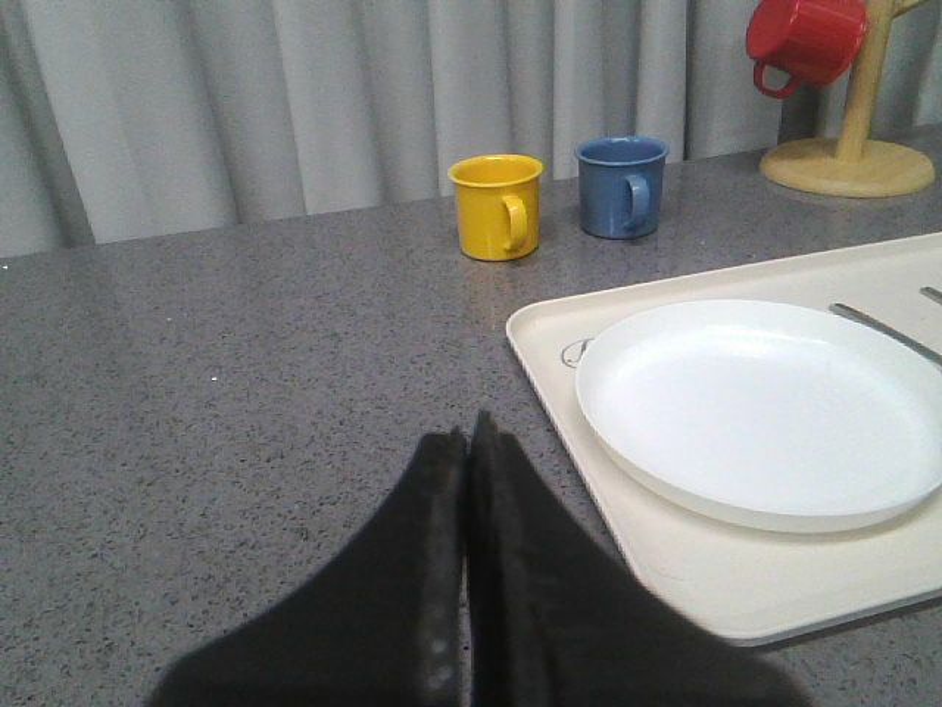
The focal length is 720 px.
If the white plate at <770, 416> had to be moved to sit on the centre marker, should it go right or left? left
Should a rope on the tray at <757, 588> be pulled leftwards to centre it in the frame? yes
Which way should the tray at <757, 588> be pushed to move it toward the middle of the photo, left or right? left
